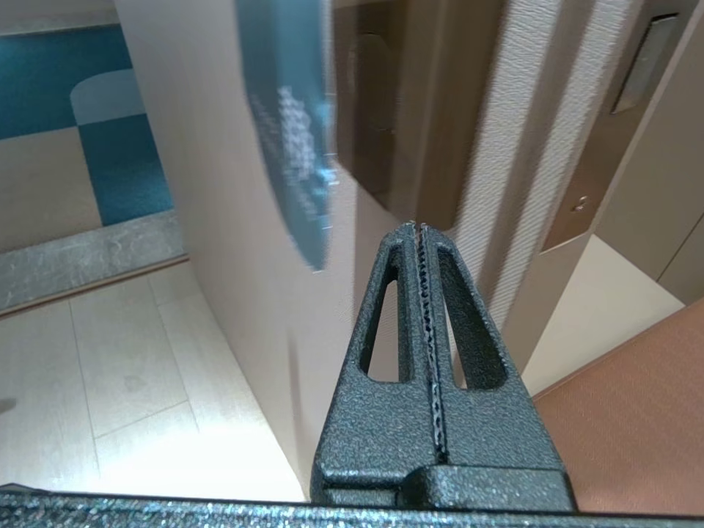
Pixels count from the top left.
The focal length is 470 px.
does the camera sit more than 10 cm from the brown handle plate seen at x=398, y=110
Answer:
yes
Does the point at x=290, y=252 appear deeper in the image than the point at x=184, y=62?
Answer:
no
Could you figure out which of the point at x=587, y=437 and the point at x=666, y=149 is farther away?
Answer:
the point at x=666, y=149
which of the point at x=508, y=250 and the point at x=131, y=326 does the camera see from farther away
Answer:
the point at x=131, y=326
